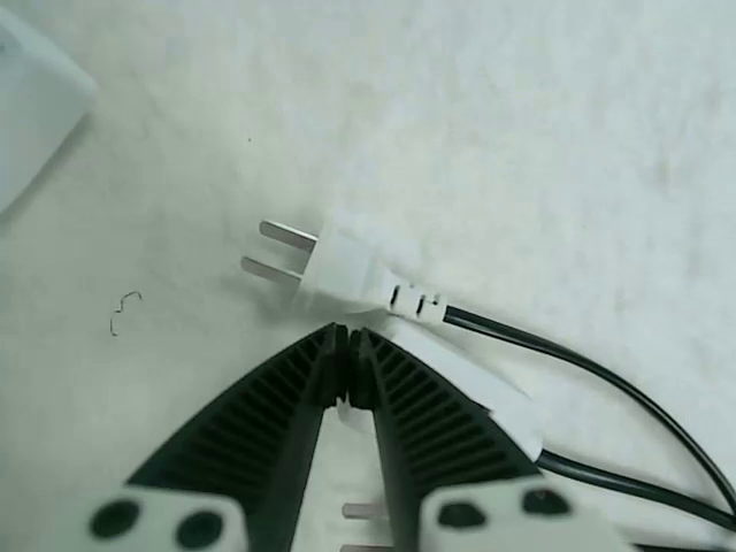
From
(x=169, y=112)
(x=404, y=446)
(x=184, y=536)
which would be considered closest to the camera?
(x=184, y=536)

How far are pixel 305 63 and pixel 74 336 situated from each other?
0.101 metres

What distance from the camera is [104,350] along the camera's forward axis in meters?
0.148

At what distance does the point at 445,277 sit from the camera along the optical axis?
0.152 m

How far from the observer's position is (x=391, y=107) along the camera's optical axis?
0.148 meters

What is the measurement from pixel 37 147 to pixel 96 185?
17 millimetres

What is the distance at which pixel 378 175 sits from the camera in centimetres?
14.9

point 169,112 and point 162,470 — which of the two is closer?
point 162,470

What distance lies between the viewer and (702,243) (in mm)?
155

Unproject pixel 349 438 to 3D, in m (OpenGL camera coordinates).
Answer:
(-0.008, -0.048, -0.152)

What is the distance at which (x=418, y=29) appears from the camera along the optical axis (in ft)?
0.484

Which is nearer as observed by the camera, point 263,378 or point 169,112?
point 263,378

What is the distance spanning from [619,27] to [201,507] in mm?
160

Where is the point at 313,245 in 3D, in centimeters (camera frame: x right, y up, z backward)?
(-1.8, 0.9, -14.7)

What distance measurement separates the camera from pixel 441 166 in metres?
0.150

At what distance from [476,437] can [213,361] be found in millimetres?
87

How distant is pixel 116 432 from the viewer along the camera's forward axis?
150mm

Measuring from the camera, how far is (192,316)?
0.149m

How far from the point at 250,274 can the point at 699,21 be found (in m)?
0.150

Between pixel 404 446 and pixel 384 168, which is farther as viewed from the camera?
pixel 384 168

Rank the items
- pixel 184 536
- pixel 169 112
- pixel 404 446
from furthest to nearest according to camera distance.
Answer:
pixel 169 112 → pixel 404 446 → pixel 184 536

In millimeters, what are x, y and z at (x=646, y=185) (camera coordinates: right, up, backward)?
(79, 27, -153)

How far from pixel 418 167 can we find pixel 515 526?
10.3cm
